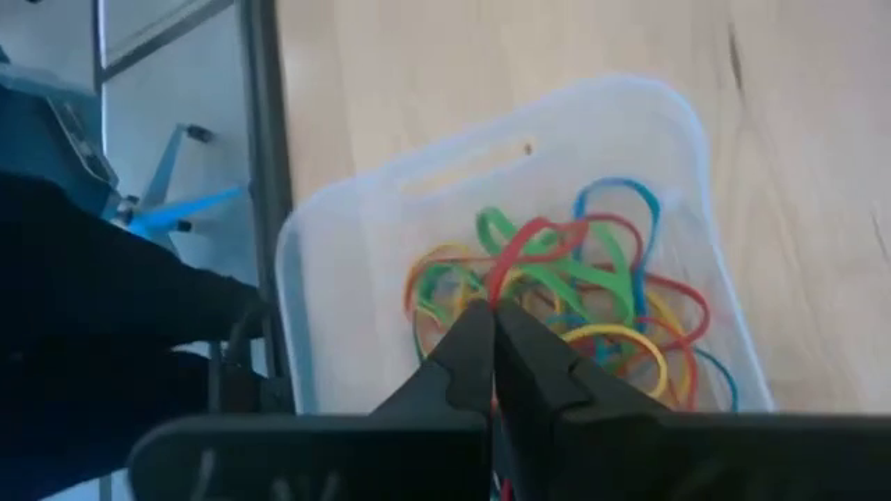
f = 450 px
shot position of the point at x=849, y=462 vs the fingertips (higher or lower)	lower
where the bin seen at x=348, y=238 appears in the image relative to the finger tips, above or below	above
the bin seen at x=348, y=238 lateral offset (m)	left 0.06
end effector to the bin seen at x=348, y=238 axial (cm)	14
